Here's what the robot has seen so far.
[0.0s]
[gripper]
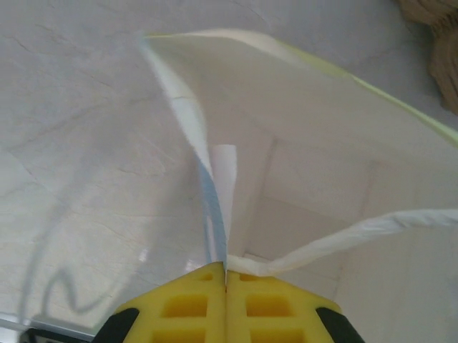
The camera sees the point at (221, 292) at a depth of 7 cm.
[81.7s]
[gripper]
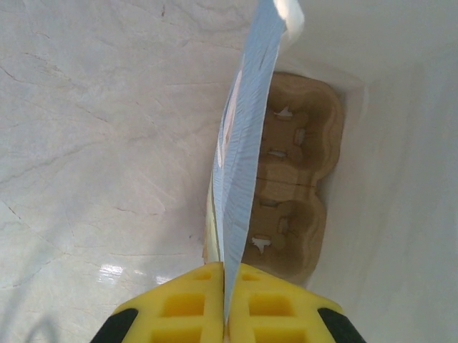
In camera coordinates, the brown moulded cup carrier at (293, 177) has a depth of 30 cm.
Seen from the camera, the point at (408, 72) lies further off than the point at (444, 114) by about 4 cm.
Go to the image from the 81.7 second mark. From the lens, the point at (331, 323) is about 6 cm away.
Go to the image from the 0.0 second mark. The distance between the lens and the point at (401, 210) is 33 cm.
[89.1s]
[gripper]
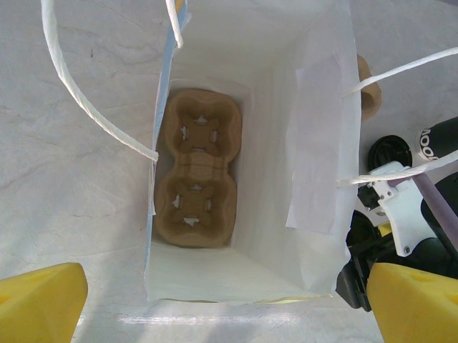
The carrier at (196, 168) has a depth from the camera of 38 cm.
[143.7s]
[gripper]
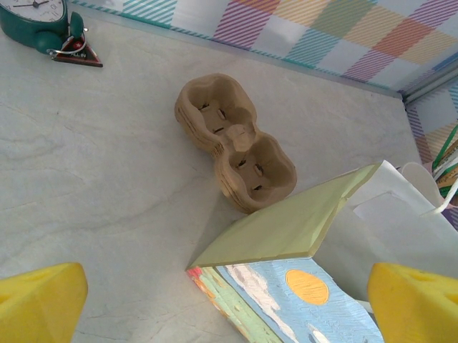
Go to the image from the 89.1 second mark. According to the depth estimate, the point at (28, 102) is 38 cm from the camera.
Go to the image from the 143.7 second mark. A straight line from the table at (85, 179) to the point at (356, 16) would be 57 cm long.
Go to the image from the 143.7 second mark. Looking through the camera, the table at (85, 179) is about 38 cm away.
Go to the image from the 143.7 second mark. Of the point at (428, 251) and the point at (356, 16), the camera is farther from the point at (356, 16).
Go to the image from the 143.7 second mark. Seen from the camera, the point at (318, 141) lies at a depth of 58 cm.
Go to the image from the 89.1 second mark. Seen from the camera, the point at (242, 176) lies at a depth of 38 cm.
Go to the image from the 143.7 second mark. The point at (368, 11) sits 54 cm from the camera.
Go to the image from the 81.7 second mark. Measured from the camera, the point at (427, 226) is 17 cm away.
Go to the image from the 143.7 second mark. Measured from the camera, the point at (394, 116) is 72 cm away.
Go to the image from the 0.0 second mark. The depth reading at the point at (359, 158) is 33 cm.
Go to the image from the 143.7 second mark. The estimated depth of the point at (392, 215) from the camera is 25 cm.
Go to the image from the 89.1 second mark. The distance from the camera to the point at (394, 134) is 52 cm.
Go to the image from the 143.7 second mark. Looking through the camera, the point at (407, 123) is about 73 cm away.
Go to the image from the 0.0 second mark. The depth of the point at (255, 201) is 33 cm.
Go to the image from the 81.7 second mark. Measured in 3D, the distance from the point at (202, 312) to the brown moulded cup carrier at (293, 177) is 25 cm.
